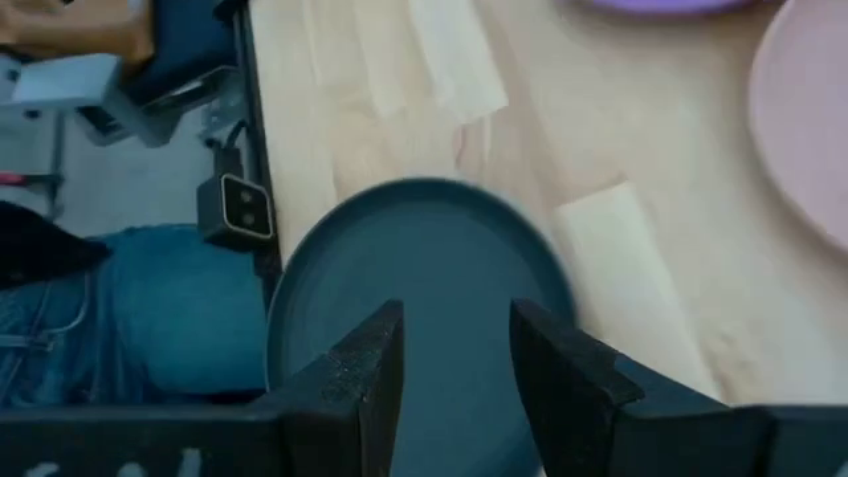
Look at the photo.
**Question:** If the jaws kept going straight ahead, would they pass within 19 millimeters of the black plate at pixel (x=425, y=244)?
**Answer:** no

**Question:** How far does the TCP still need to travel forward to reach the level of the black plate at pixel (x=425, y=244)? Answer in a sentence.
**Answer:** The black plate at pixel (x=425, y=244) lies ahead of the gripper tips, along the gripper axis, by 162 millimeters.

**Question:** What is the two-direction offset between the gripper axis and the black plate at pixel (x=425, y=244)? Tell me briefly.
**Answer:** It's 8 millimeters to the left and 42 millimeters down.

